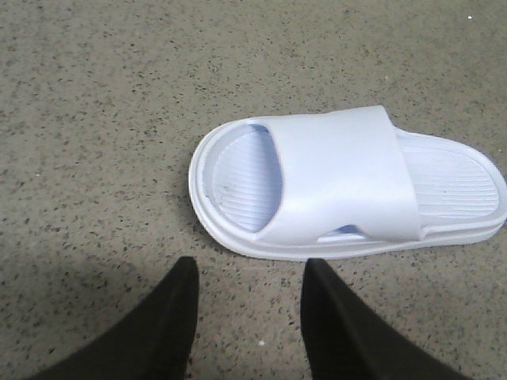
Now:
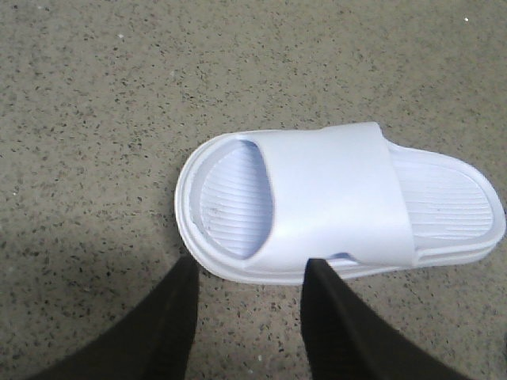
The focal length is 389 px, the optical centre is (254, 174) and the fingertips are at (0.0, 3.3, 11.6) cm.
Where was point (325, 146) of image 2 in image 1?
[332, 127]
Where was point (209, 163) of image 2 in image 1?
[221, 144]
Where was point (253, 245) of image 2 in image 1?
[264, 220]
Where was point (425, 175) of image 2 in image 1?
[431, 158]
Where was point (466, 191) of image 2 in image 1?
[472, 174]
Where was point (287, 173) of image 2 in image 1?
[296, 152]
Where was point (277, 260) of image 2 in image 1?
[287, 232]
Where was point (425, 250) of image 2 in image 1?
[431, 227]
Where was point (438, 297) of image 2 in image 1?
[446, 276]
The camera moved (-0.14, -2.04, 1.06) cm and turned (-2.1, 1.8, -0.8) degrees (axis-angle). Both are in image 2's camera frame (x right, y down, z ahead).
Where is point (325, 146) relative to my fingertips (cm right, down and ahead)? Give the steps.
Same point in image 1: (332, 127)
Lens distortion: small
Corrected for the turn = (332, 127) rotated by (2.1, -1.8, 0.8) degrees = (320, 114)
Disparity in y = 114 - 146 = -32 px
Pixels from centre = 114 - 174 = -60 px
Depth = (focal length * move down - pixels from centre * move ahead) / disparity = (389 * (-2.04) - (-60) * 1.06) / (-32) = (-793.56 - (-63.6)) / (-32) = -729.96 / (-32) = 22.8 cm
Right of the camera = (x - centre x) * depth / focal length = (325 - 254) * 22.8 / 389 = 4.2 cm
Down from the camera = (y - centre y) * depth / focal length = (146 - 174) * 22.8 / 389 = -1.6 cm
From the fingertips = (right, down, depth) - fingertips = (4.2, -1.6, 22.8) - (0.0, 3.3, 11.6) = (4.2, -4.9, 11.2) cm
Between the fingers? no
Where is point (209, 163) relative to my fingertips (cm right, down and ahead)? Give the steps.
Same point in image 1: (221, 144)
Lens distortion: small
Corrected for the turn = (221, 144) rotated by (2.1, -1.8, 0.8) degrees = (209, 129)
Disparity in y = 129 - 163 = -34 px
Pixels from centre = 129 - 174 = -45 px
Depth = (focal length * move down - pixels from centre * move ahead) / disparity = (389 * (-2.04) - (-45) * 1.06) / (-34) = (-793.56 - (-47.7)) / (-34) = -745.86 / (-34) = 21.9 cm
Right of the camera = (x - centre x) * depth / focal length = (209 - 254) * 21.9 / 389 = -2.5 cm
Down from the camera = (y - centre y) * depth / focal length = (163 - 174) * 21.9 / 389 = -0.6 cm
From the fingertips = (right, down, depth) - fingertips = (-2.5, -0.6, 21.9) - (0.0, 3.3, 11.6) = (-2.5, -3.9, 10.3) cm
Between the fingers? no
